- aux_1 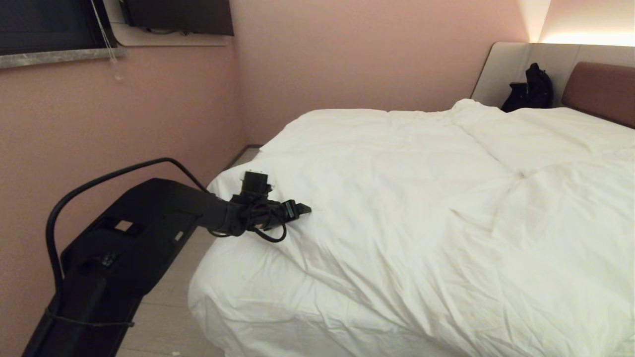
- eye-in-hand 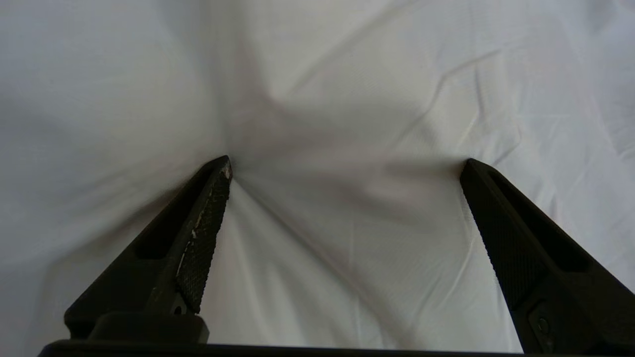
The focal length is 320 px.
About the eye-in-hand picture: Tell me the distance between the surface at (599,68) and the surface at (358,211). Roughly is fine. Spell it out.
Seven inches.
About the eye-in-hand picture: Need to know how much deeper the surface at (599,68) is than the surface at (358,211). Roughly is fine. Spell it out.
Two inches.
